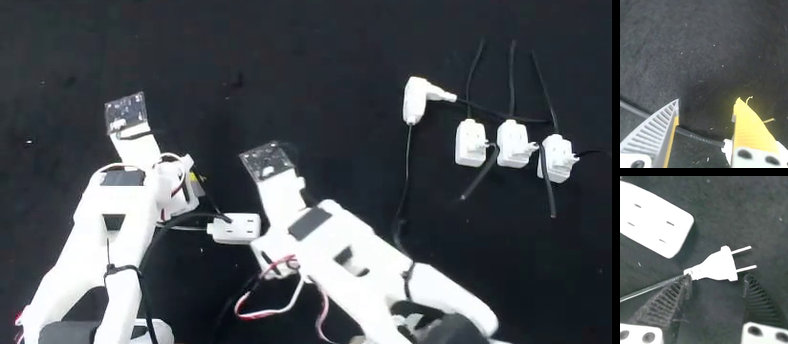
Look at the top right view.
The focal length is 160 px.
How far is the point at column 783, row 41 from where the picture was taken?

14.2 cm

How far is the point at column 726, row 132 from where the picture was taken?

15.0 cm

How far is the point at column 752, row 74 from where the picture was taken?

14.1 cm

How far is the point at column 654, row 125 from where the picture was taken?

9.4 cm

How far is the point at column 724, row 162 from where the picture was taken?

15.8 cm

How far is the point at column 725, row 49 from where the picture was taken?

13.2 cm

